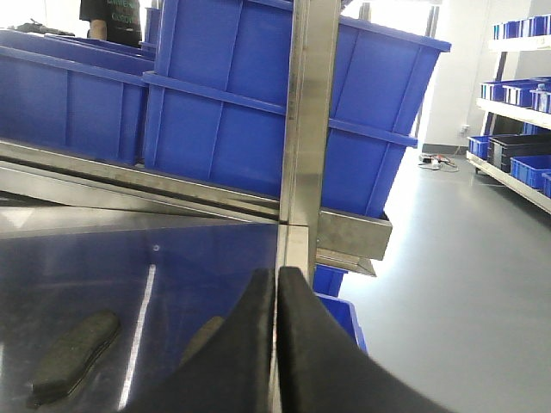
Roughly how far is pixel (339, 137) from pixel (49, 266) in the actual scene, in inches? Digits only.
18.5
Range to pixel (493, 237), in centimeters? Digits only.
281.2
